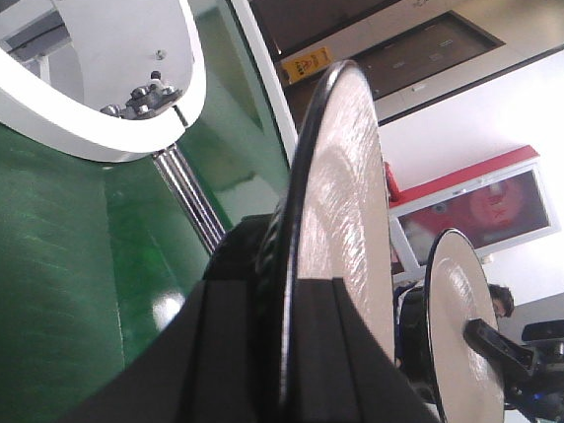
how far apart the point at x=165, y=77 and the point at x=258, y=141
[centimeters]
Just about 36.2 centimeters.

How far is the point at x=157, y=234 from me, looking through this camera? [centimeters]
I'd estimate 56.9 centimeters.

Which of the point at x=165, y=77 and the point at x=30, y=279 is at the front, depth-wise?
The point at x=30, y=279 is the nearer one.

How far away does the point at x=148, y=163 sit from the point where this was shot? [centimeters]
It's 60.5 centimeters away.

Tell me how far into the scene the point at x=258, y=141 sits, measured from the camera. [centimeters]
Somewhere near 108.3 centimeters.

